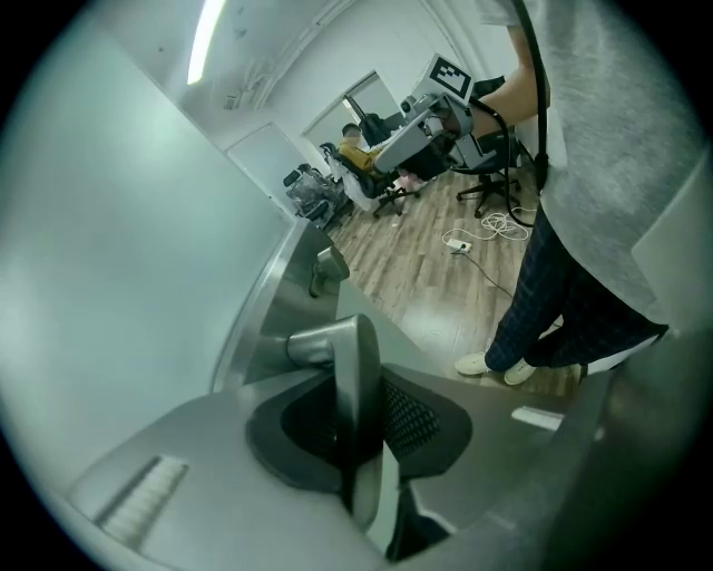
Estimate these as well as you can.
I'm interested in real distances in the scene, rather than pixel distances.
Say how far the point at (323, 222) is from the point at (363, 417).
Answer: Around 2.92 m.
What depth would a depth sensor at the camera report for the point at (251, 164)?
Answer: Around 2.31 m.
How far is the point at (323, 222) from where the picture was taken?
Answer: Around 2.73 m.
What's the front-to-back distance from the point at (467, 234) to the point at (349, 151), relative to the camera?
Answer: Around 0.33 m.
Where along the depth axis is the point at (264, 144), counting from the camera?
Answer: Around 2.37 m.
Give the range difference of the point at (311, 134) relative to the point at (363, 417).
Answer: Around 2.64 m.
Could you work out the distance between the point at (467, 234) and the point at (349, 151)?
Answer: Around 1.40 m.
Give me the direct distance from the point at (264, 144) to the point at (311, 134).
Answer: Around 0.96 m.
